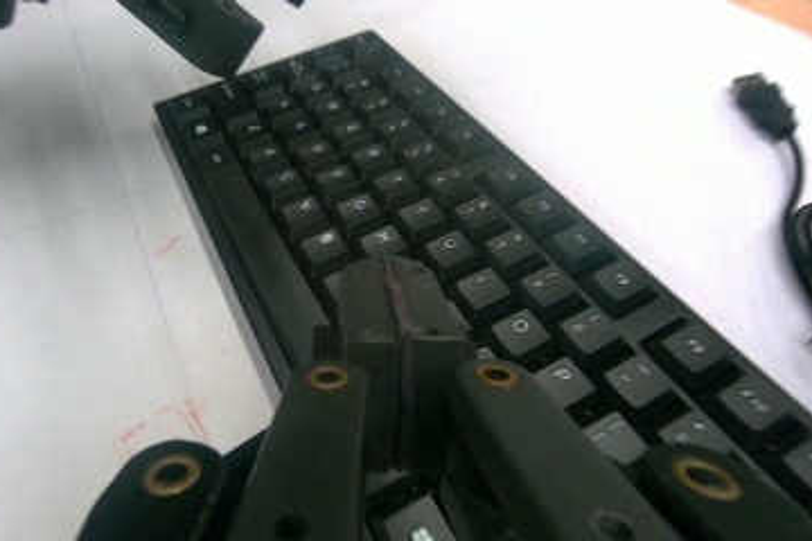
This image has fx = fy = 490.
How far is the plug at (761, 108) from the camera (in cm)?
23.3
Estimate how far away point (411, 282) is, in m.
0.097
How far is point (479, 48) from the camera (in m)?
0.286
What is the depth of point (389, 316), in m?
0.085
